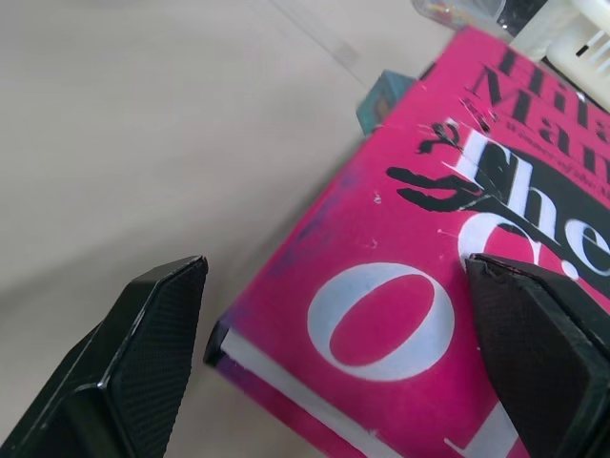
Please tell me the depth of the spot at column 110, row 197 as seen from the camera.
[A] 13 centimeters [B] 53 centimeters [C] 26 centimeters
A
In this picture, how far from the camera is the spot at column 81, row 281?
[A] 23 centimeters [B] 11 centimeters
B
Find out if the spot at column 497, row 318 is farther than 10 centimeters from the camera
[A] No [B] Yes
A
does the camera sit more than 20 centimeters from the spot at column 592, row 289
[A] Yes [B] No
B
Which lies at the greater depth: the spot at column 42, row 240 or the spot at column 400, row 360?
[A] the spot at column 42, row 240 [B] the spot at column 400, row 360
A
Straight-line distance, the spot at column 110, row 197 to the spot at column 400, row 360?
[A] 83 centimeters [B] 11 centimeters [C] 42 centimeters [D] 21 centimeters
B
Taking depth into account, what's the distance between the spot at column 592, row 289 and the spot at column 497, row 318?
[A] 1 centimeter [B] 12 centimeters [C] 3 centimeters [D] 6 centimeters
D
